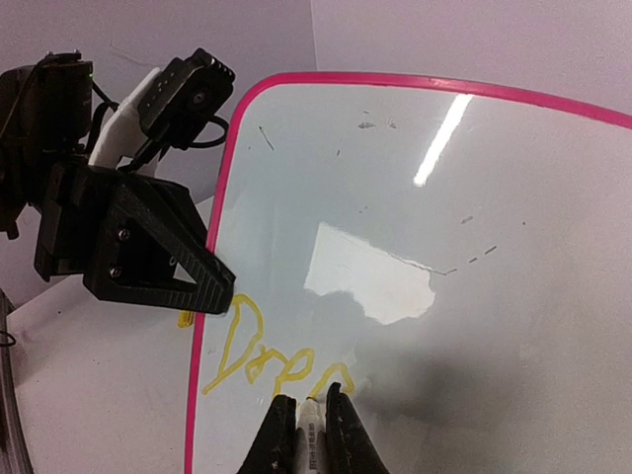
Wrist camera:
For this image, determine the depth of the surface at (x=294, y=121).
roughly 145 millimeters
Given 100 millimeters, is the surface at (x=179, y=371) nearer the camera than that? Answer yes or no.
no
Is the surface at (x=450, y=318) out past 70 millimeters from the camera? Answer yes or no.
yes
